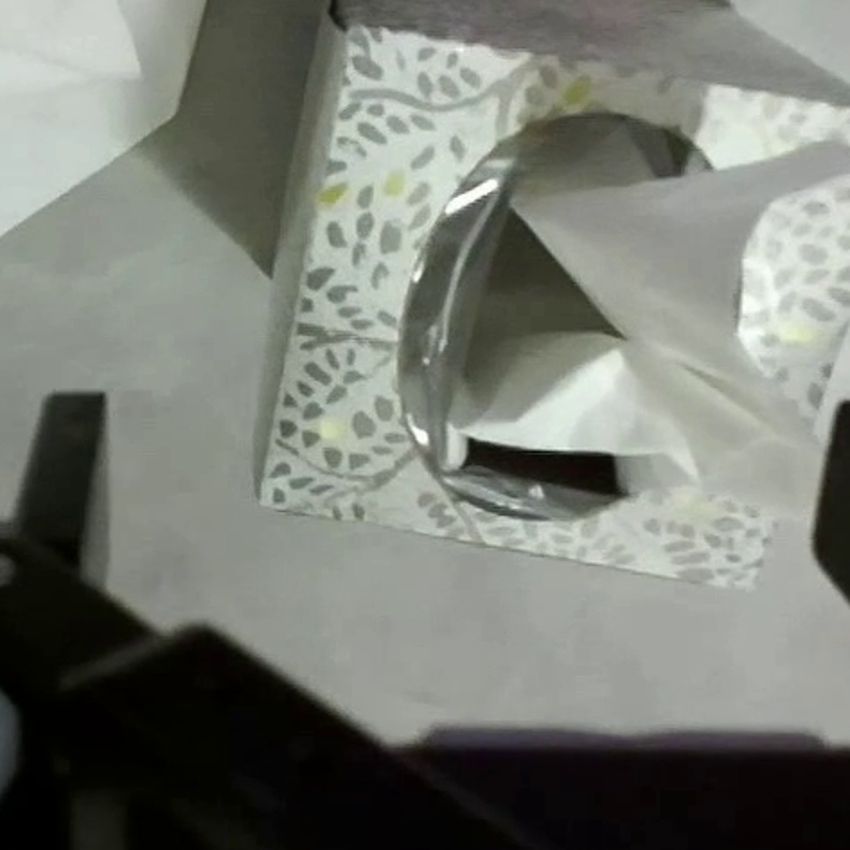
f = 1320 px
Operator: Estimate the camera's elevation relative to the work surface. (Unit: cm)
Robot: 39.8 cm
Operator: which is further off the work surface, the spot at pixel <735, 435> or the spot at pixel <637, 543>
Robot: the spot at pixel <735, 435>
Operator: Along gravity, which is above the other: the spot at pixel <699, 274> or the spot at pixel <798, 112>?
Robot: the spot at pixel <699, 274>
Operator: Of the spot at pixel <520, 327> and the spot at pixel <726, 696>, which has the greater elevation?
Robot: the spot at pixel <520, 327>
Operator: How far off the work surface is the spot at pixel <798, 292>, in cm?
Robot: 12.8 cm
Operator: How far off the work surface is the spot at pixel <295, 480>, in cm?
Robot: 13.2 cm
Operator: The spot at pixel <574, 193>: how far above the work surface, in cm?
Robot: 14.5 cm
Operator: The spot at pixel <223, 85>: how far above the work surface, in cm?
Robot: 0.0 cm
